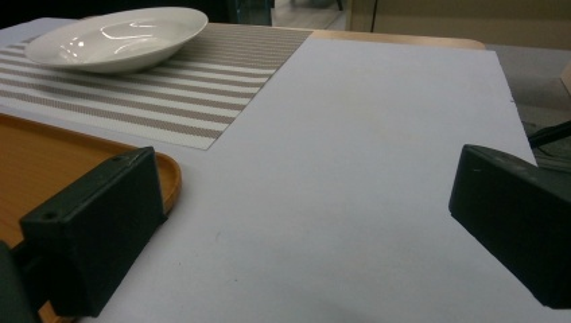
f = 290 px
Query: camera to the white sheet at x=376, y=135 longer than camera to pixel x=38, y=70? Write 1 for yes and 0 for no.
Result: 0
